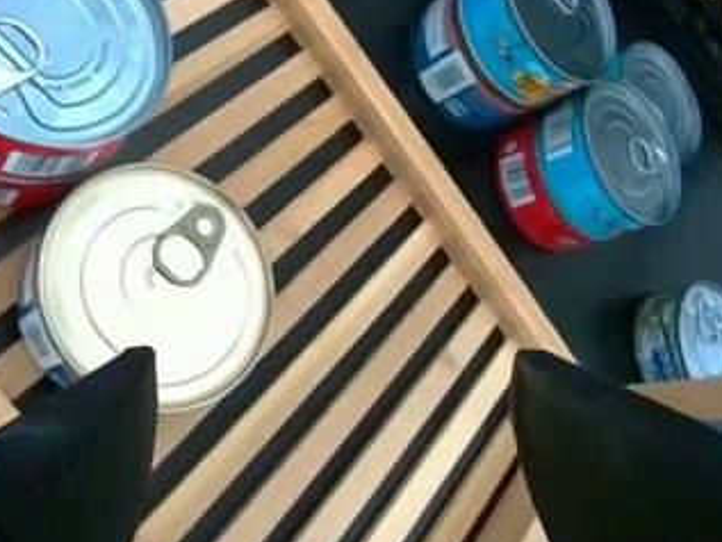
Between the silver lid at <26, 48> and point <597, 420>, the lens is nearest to point <597, 420>.
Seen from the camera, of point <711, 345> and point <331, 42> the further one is point <711, 345>.
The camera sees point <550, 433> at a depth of 10.1 centimeters.
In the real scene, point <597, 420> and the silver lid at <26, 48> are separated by 20.2 centimeters, point to point.
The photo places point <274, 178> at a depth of 34.1 centimeters.
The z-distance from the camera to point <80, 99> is 22.3 centimeters.
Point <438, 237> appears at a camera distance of 39.8 centimeters.
